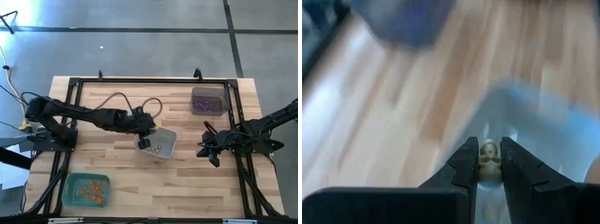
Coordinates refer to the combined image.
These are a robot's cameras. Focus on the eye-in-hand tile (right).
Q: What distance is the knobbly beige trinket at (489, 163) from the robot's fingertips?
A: 1.4 cm
